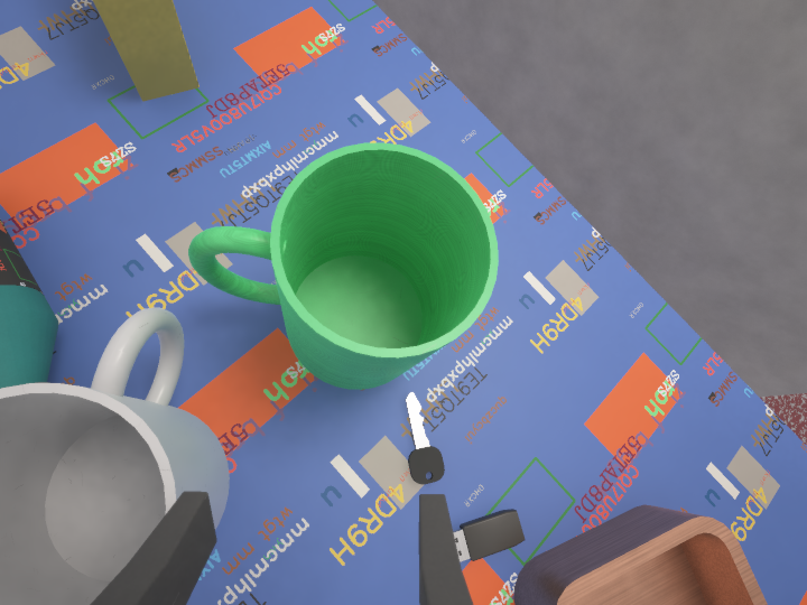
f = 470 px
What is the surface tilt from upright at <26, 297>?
20 deg
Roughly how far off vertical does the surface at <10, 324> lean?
35 deg
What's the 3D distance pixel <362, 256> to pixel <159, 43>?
155 mm
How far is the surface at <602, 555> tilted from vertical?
0 deg
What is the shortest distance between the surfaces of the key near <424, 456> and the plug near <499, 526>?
25 mm
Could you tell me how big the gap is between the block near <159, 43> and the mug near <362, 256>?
129 mm
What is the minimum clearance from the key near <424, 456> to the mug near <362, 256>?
11 mm
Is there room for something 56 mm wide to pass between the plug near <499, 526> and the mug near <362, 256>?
Yes
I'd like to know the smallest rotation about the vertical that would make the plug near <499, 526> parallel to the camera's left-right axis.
15 deg
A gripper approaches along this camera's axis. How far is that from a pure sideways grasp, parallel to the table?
71 deg
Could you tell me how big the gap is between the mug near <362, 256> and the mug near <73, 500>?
19 mm
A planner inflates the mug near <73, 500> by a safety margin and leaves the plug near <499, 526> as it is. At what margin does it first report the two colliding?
111 mm
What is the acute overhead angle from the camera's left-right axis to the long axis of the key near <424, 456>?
78 deg
